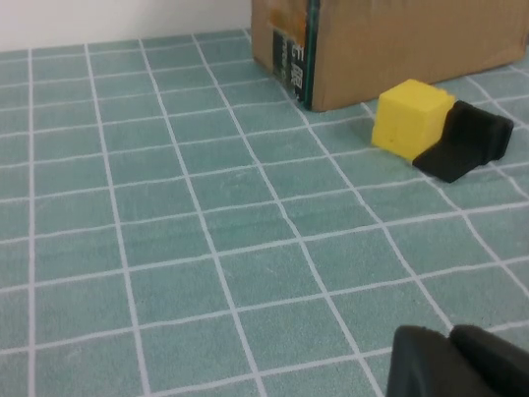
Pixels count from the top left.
Query: Getting the notched black block at pixel (477, 135) to the cardboard box at pixel (364, 46) means moving it which way on screen, right or left?
Result: Left
Query: Based on the photo, is the yellow cube at pixel (414, 108) narrow enough to grip with fingers that open to 3 centimetres?
Result: No
Query: For moving the yellow cube at pixel (414, 108) to the cardboard box at pixel (364, 46), state the direction in the image: up or down.
Result: Up
Query: in the photo, does the cardboard box at pixel (364, 46) have to go down or up to get to the notched black block at pixel (477, 135)?
Result: Down
Query: Tell me: right or left, which way does the yellow cube at pixel (414, 108) have to move to be centred across the width of the photo?
Result: Left
